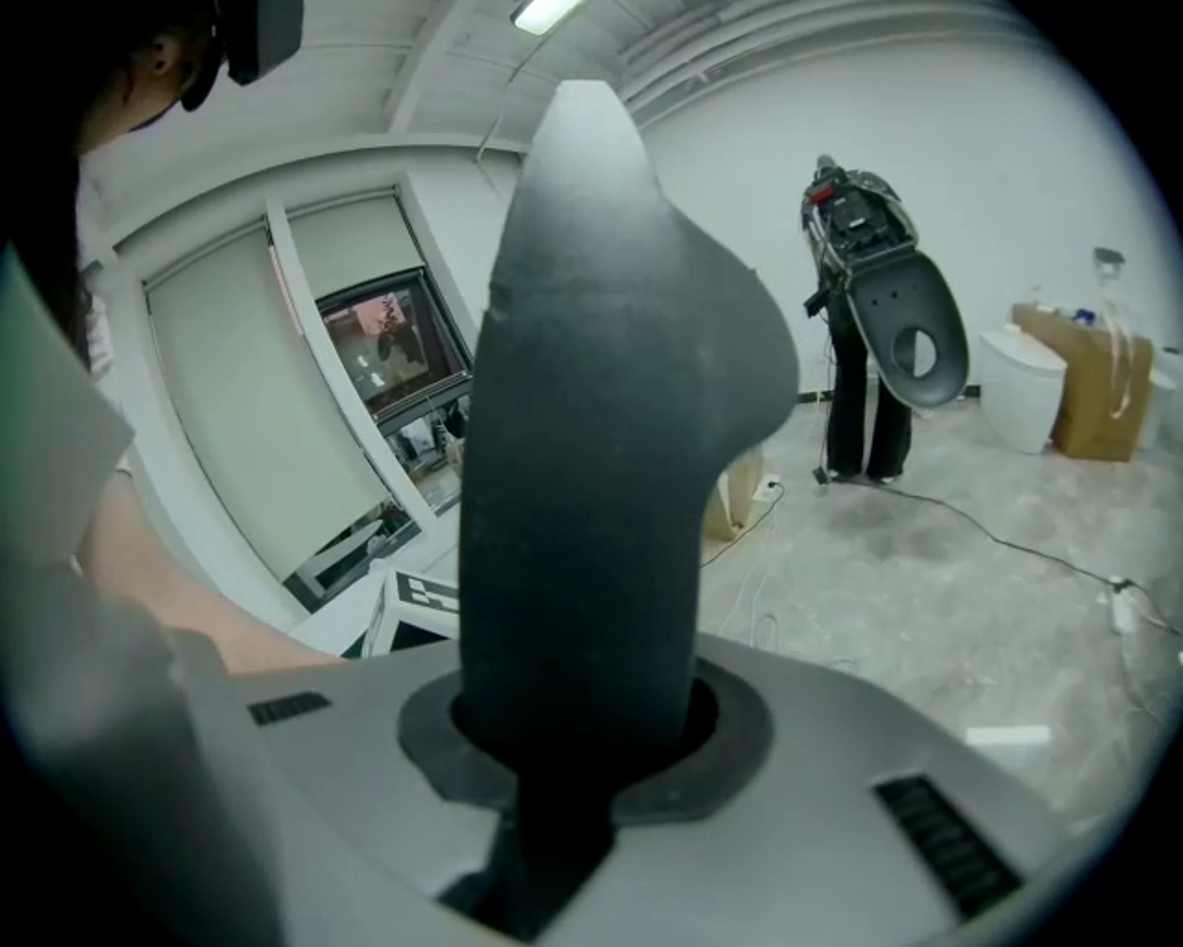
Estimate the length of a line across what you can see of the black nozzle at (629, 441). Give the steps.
Real size ≈ 5.5 cm
Endpoints: (471, 409), (730, 462)
Size in the image = √((730 − 471)² + (462 − 409)²) = 264 px
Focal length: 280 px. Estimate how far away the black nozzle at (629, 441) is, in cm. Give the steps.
Depth = focal length × real size / size in the image = 280 × 5.5 / 264 = 5.8 cm
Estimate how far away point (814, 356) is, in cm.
161.7
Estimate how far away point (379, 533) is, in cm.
148.6
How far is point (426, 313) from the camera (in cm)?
149.2
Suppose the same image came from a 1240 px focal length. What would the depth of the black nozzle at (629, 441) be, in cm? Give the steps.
Depth = focal length × real size / size in the image = 1240 × 5.5 / 264 = 25.8 cm
